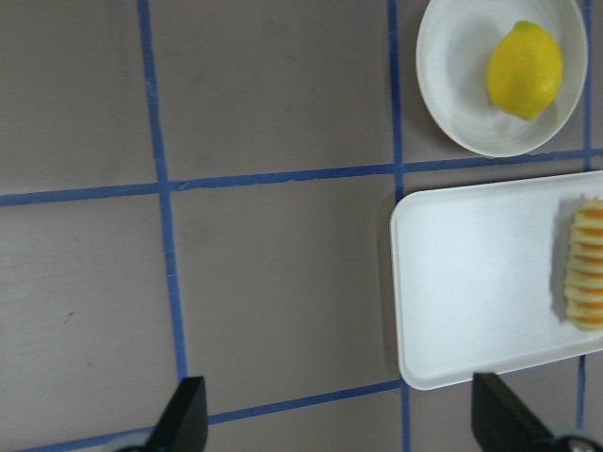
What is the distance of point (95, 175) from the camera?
39.7cm

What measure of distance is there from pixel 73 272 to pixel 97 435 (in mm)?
164

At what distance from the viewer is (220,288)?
43.5 cm

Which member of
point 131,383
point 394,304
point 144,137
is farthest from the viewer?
point 394,304

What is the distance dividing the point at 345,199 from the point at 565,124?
0.895ft

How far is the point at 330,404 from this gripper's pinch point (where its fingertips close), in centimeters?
34.5

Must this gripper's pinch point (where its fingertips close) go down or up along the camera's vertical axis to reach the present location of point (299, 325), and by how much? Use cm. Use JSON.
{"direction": "down", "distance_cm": 4.6}

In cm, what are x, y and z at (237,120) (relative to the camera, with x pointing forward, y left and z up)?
(41.7, 6.2, 10.1)

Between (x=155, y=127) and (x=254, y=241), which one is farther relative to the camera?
(x=254, y=241)

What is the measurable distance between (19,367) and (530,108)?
1.775 ft

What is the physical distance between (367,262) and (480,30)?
26.8 centimetres

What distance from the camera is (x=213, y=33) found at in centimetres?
40.3

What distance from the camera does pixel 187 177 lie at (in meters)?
0.414

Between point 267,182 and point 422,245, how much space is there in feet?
0.595

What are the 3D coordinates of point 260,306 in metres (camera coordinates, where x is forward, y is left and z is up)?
(0.446, 0.044, -0.082)

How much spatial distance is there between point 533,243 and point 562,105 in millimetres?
154

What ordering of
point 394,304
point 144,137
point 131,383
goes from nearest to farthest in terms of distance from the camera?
point 144,137, point 131,383, point 394,304

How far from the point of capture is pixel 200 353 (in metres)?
0.439

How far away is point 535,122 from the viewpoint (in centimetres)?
47.6

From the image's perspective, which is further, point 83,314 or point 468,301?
point 468,301

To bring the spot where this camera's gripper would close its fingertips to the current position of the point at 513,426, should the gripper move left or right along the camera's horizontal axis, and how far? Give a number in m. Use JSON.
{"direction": "right", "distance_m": 0.044}

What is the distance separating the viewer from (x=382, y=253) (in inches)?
18.40

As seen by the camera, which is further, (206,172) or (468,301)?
(468,301)

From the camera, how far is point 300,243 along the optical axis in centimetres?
44.6

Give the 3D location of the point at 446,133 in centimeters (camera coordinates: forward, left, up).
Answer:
(43.6, -14.2, 9.2)

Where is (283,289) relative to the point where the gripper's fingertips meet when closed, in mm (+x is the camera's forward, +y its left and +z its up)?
(289, 33, -7)

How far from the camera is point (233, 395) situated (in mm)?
451
